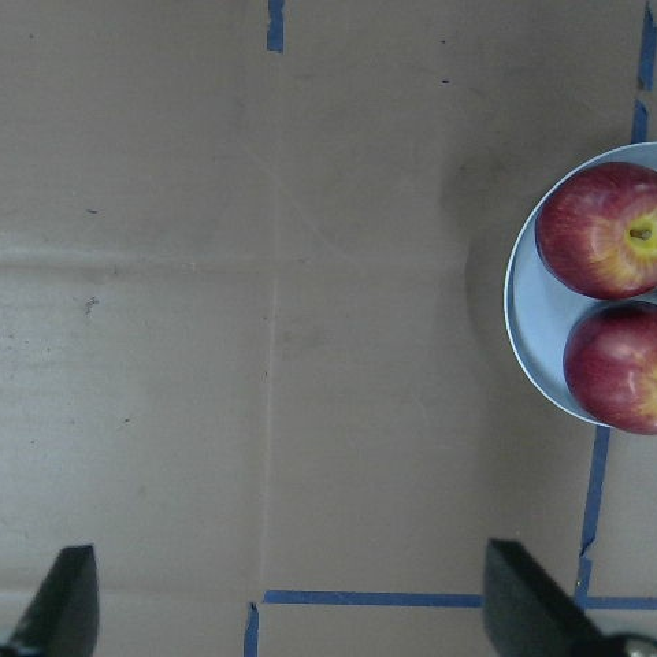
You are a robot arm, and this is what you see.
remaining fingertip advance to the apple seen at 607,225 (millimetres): 196
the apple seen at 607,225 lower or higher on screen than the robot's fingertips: higher
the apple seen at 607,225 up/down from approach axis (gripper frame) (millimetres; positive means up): +95
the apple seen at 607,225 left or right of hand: right
